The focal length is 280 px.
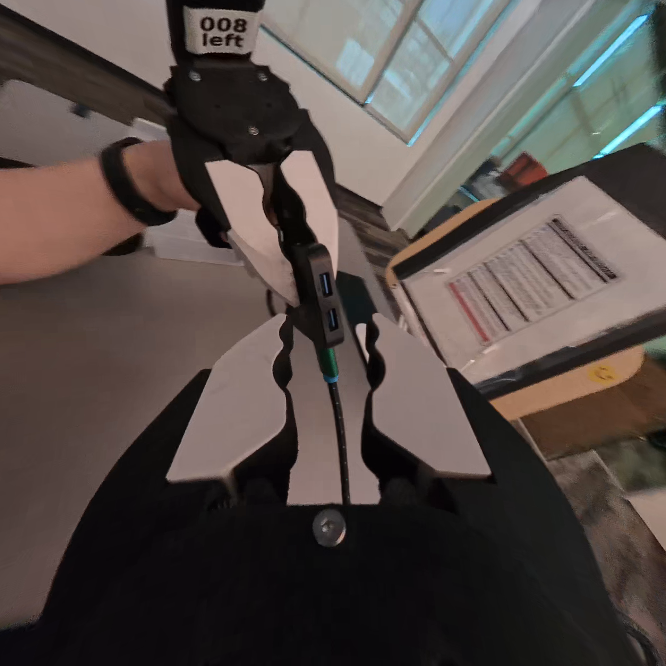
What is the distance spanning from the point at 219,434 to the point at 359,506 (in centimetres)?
3.9

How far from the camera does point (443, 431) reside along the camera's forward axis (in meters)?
0.07

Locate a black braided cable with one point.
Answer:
(330,362)

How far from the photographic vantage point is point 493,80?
264.0 centimetres

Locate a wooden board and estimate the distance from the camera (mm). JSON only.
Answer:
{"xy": [570, 387], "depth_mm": 351}

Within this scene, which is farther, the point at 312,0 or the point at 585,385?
the point at 312,0

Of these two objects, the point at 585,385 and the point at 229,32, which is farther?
the point at 585,385

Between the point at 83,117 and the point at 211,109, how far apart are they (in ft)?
1.95

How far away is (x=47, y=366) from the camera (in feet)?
0.93

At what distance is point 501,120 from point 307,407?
374.3 centimetres

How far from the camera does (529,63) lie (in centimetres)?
241.2

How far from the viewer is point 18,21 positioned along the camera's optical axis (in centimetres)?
174.8

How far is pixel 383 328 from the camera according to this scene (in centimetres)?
11.4

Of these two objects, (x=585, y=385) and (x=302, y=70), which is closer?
(x=585, y=385)

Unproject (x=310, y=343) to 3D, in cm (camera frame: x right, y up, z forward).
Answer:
(-4.1, -2.0, 50.8)

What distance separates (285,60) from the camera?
87.44 inches

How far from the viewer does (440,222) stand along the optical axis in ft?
11.95

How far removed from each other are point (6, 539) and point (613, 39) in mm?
5139

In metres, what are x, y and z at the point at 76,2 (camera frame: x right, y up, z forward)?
(-1.584, 2.039, 1.723)
